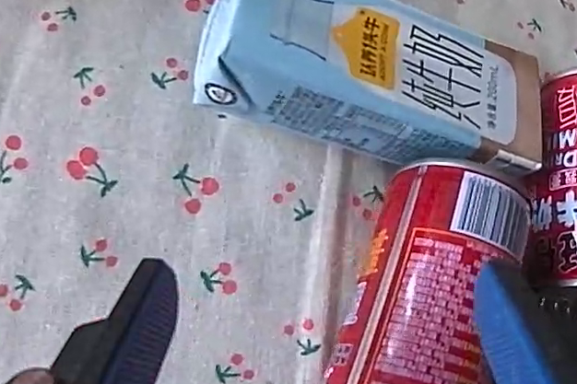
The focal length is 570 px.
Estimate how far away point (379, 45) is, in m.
0.174
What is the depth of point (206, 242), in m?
0.175
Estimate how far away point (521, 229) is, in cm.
16.3
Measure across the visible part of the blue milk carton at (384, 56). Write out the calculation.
Actual size ≈ 4.9 cm
Endpoints: (356, 149), (400, 4)
Size in pixels = √((400 − 356)² + (149 − 4)²) = 152 px
